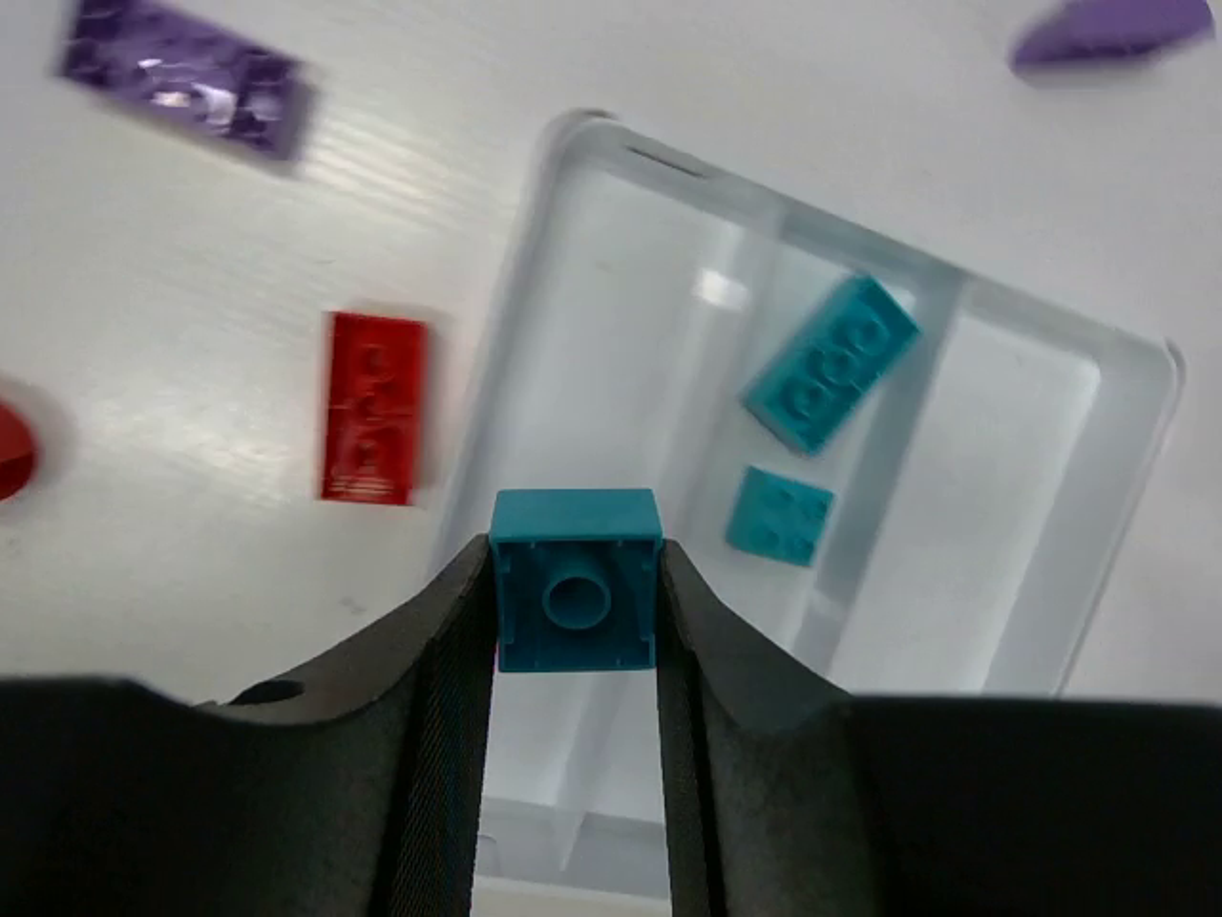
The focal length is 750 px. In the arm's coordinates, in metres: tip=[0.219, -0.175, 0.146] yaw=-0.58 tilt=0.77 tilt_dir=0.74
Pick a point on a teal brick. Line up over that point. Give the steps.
Teal brick: at (575, 608)
Going straight down, the gripper lands at: (578, 552)
Error right in the image ~ -0.002 m
Error up in the image ~ -0.008 m
Image right, in the arm's axes = (cos(yaw), sin(yaw)) = (cos(-0.58), sin(-0.58)) = (0.836, -0.548)
Image up, in the arm's axes = (-sin(yaw), cos(yaw)) = (0.548, 0.836)
Move = error right * image right + error up * image up = -0.002 * (0.836, -0.548) + (-0.008) * (0.548, 0.836) = (-0.006, -0.006) m
New position = tip + move = (0.219, -0.175) + (-0.006, -0.006) = (0.213, -0.181) m
Length of the move = sqrt((-0.006)**2 + (-0.006)**2) = 0.008 m
Already lined up (within 0.02 m)? 0.008 < 0.02, so yes
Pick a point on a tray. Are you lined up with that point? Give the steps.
Tray: at (512, 287)
Going straight down, the gripper lands at: (578, 552)
Error right in the image ~ 0.002 m
Error up in the image ~ 0.063 m
Image right, in the arm's axes = (cos(yaw), sin(yaw)) = (cos(-0.58), sin(-0.58)) = (0.836, -0.548)
Image up, in the arm's axes = (-sin(yaw), cos(yaw)) = (0.548, 0.836)
Move = error right * image right + error up * image up = 0.002 * (0.836, -0.548) + 0.063 * (0.548, 0.836) = (0.036, 0.052) m
New position = tip + move = (0.219, -0.175) + (0.036, 0.052) = (0.255, -0.123) m
Length of the move = sqrt(0.036**2 + 0.052**2) = 0.063 m
Lined up (within 0.02 m)? 0.063 >= 0.02, so no
